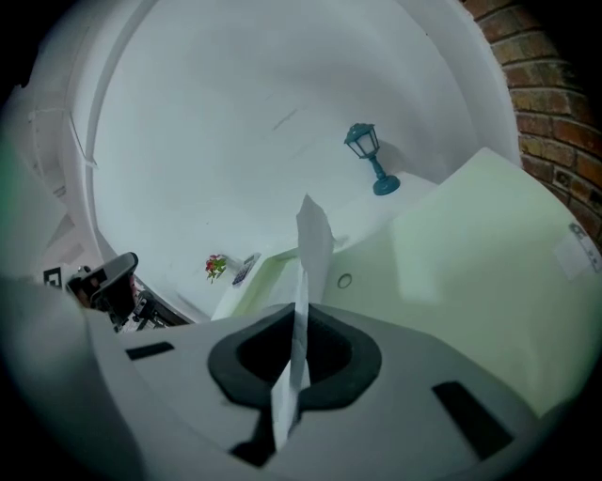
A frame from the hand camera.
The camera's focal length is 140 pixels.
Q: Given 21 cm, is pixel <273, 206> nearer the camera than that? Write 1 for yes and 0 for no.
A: 0
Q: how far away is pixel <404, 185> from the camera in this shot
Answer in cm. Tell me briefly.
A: 30.5 cm.
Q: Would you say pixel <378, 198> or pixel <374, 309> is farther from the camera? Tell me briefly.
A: Looks like pixel <378, 198>.
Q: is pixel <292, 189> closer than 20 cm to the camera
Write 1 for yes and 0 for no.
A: 0
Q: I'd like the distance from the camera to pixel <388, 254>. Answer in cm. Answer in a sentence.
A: That's 21.3 cm.
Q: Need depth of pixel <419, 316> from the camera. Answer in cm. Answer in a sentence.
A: It's roughly 12.2 cm from the lens.
